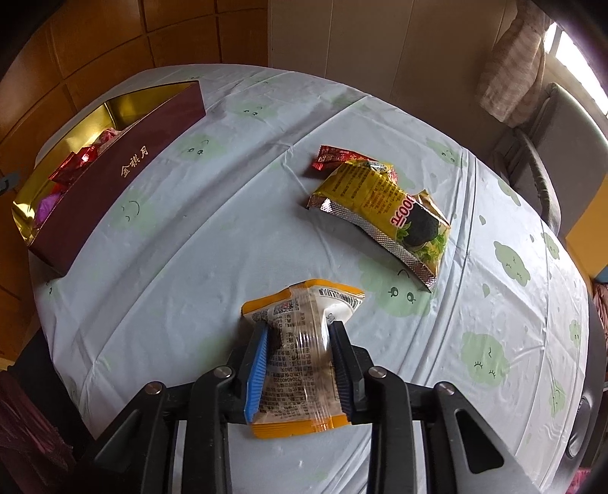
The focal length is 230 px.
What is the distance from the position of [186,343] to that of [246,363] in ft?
0.228

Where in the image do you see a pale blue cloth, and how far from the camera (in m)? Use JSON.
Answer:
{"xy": [213, 243], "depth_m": 0.160}

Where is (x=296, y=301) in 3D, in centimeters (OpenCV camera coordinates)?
(-0.1, 1.8, 11.8)

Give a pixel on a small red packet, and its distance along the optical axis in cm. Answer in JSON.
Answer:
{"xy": [334, 155], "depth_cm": 19.2}

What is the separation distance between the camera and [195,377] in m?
0.120

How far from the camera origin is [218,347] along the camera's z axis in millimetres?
130

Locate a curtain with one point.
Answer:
[509,64]

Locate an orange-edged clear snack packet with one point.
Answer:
[300,364]

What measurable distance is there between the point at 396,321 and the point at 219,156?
0.707 ft

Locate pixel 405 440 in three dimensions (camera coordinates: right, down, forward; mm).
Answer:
(28, 46, 43)

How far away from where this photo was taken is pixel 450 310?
152 millimetres

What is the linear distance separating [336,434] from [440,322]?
0.353 feet

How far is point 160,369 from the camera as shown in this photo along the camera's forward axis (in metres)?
0.119

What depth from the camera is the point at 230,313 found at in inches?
5.50

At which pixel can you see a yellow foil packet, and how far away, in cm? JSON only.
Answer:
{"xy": [380, 205], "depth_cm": 15.2}

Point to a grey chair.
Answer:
(550,160)

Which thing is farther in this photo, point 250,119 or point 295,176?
point 250,119

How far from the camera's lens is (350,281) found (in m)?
0.156

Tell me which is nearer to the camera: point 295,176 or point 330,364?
point 330,364

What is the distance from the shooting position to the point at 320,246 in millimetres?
165

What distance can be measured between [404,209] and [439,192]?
0.329ft

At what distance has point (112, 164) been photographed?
0.502 feet

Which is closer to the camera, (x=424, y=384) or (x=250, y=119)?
(x=424, y=384)
